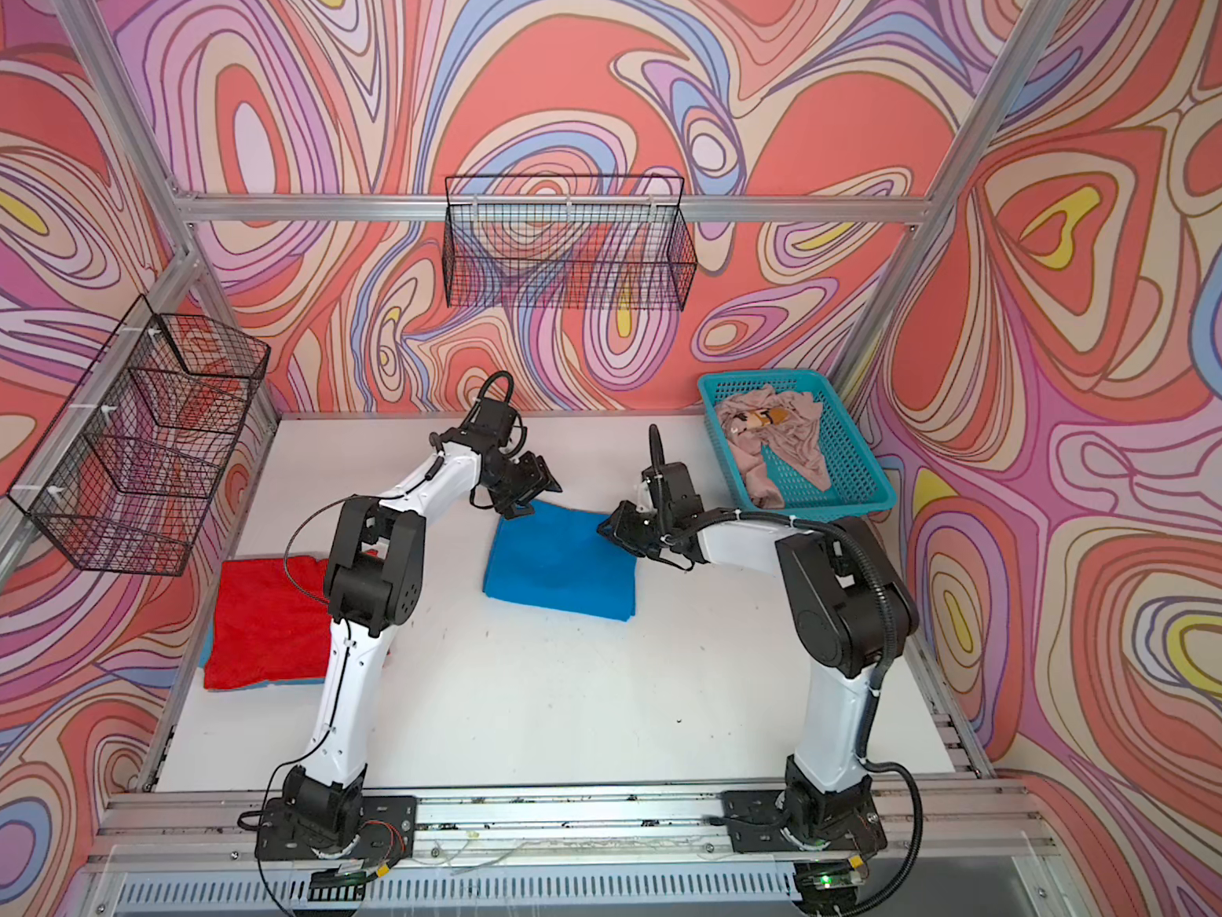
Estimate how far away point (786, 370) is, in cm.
120.6
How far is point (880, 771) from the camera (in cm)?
64.6
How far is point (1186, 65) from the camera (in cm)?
58.7
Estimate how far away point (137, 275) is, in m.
0.852
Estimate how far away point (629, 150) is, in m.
0.896
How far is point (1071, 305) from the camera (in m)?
0.709
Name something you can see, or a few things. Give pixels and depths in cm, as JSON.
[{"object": "aluminium base rail", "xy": [474, 853], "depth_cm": 73.8}, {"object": "aluminium left frame post", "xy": [0, 549], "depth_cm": 58.5}, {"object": "aluminium horizontal back bar", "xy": [190, 209], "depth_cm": 90.7}, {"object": "beige t shirt", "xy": [788, 423], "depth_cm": 117.7}]
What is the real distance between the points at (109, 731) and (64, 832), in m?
0.116
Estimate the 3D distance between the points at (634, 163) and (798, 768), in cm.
87.6
